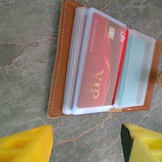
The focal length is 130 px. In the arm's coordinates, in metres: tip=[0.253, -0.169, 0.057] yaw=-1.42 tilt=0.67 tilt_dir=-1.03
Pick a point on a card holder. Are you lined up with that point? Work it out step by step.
Card holder: at (57, 81)
Where the gripper would land if it went straight down: (65, 113)
Gap right in the picture ≈ -0.005 m
Gap up in the picture ≈ 0.030 m
Picture right, in the arm's axes = (cos(yaw), sin(yaw)) = (cos(-1.42), sin(-1.42)) = (0.150, -0.989)
Picture up, in the arm's axes = (-sin(yaw), cos(yaw)) = (0.989, 0.150)
Move = gap right · picture right + gap up · picture up = -0.005 · (0.150, -0.989) + 0.030 · (0.989, 0.150) = (0.029, 0.009) m
Goal = tip + move = (0.253, -0.169) + (0.029, 0.009) = (0.282, -0.160) m
Distance to move = √(0.029² + 0.009²) = 0.030 m
Lined up (within 0.02 m)? 0.030 ≥ 0.02, so no
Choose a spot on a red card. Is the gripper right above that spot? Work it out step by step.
Red card: at (97, 67)
Where the gripper would land if it went straight down: (65, 113)
Gap right in the picture ≈ 0.033 m
Gap up in the picture ≈ 0.040 m
Picture right, in the arm's axes = (cos(yaw), sin(yaw)) = (cos(-1.42), sin(-1.42)) = (0.150, -0.989)
Picture up, in the arm's axes = (-sin(yaw), cos(yaw)) = (0.989, 0.150)
Move = gap right · picture right + gap up · picture up = 0.033 · (0.150, -0.989) + 0.040 · (0.989, 0.150) = (0.045, -0.027) m
Goal = tip + move = (0.253, -0.169) + (0.045, -0.027) = (0.298, -0.196) m
Distance to move = √(0.045² + (-0.027)²) = 0.052 m
Lined up (within 0.02 m)? 0.052 ≥ 0.02, so no
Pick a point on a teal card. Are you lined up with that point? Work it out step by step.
Teal card: at (137, 71)
Where the gripper would land if it went straight down: (65, 113)
Gap right in the picture ≈ 0.104 m
Gap up in the picture ≈ 0.030 m
Picture right, in the arm's axes = (cos(yaw), sin(yaw)) = (cos(-1.42), sin(-1.42)) = (0.150, -0.989)
Picture up, in the arm's axes = (-sin(yaw), cos(yaw)) = (0.989, 0.150)
Move = gap right · picture right + gap up · picture up = 0.104 · (0.150, -0.989) + 0.030 · (0.989, 0.150) = (0.045, -0.098) m
Goal = tip + move = (0.253, -0.169) + (0.045, -0.098) = (0.298, -0.267) m
Distance to move = √(0.045² + (-0.098)²) = 0.108 m
Lined up (within 0.02 m)? 0.108 ≥ 0.02, so no
